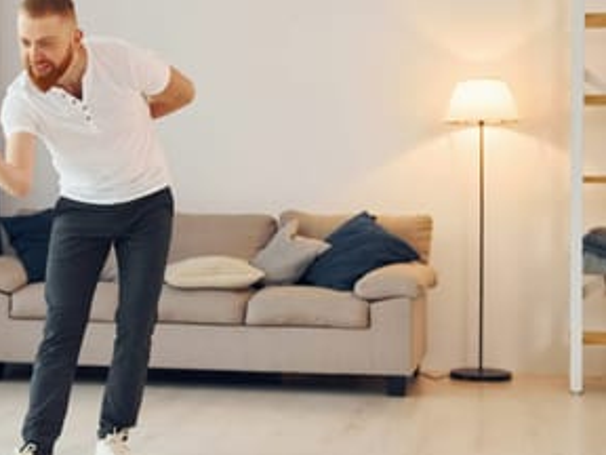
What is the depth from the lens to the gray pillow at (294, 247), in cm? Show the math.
Edges: (310, 236), (266, 285)
Physical size parallel to the image plane ≈ 27.0 cm
Size in pixels = sqrt((310 - 266)^2 + (285 - 236)^2) = 66 px
Focal length ≈ 1380 px
Distance from the camera = focal length * physical size / size in pixels = 1380 * 27.0 / 66 = 564.5 cm
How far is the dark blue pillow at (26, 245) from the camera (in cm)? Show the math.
Edges: (30, 212), (30, 283)
Physical size parallel to the image plane ≈ 30.9 cm
Size in pixels = 283 - 212 = 71 px
Distance from the camera = focal length * physical size / size in pixels = 1380 * 30.9 / 71 = 600.6 cm
